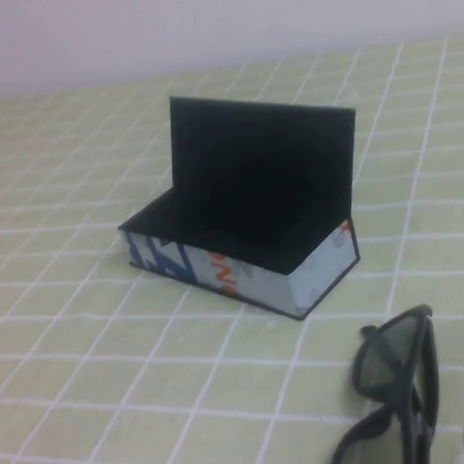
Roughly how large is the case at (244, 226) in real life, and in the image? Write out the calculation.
Real size ≈ 13.4 cm
Opposite edges: (223, 294), (284, 105)
Size in pixels = √((284 − 223)² + (294 − 105)²) = 199 px
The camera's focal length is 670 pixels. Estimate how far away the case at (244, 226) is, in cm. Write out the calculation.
Distance from the camera = focal length × real size / size in pixels = 670 × 13.4 / 199 = 45.1 cm
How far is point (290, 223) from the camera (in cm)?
44.6
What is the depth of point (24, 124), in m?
0.916
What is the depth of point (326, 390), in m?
0.372
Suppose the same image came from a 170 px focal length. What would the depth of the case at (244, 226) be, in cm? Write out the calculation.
Distance from the camera = focal length × real size / size in pixels = 170 × 13.4 / 199 = 11.4 cm
